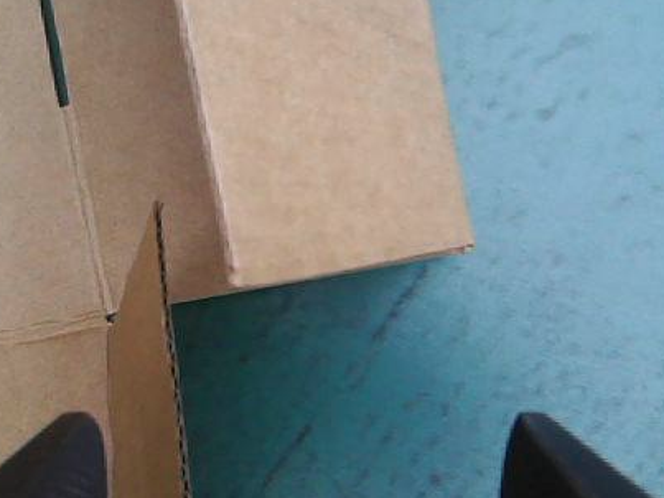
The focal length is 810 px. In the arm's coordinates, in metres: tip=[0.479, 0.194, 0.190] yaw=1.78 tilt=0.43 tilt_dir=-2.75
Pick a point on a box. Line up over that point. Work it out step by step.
Box: at (4, 73)
Going straight down, the gripper lands at: (322, 397)
Offset right in the image ≈ -0.092 m
Offset up in the image ≈ 0.089 m
Image right, in the arm's axes = (cos(yaw), sin(yaw)) = (cos(1.78), sin(1.78)) = (-0.208, 0.978)
Image up, in the arm's axes = (-sin(yaw), cos(yaw)) = (-0.978, -0.208)
Move = offset right × image right + offset up × image up = -0.092 × (-0.208, 0.978) + 0.089 × (-0.978, -0.208) = (-0.068, -0.108) m
New position = tip + move = (0.479, 0.194) + (-0.068, -0.108) = (0.411, 0.086) m
Length of the move = √((-0.068)² + (-0.108)²) = 0.128 m
Lined up before moving (within 0.02 m)? 0.128 ≥ 0.02, so no
